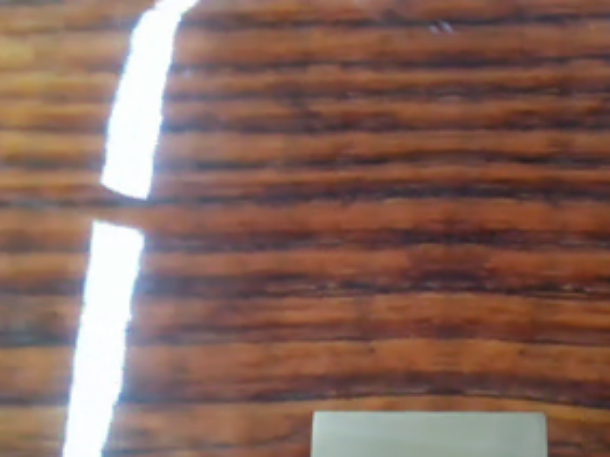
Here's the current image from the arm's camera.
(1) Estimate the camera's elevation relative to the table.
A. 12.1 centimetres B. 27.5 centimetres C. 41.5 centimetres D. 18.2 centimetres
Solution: C.
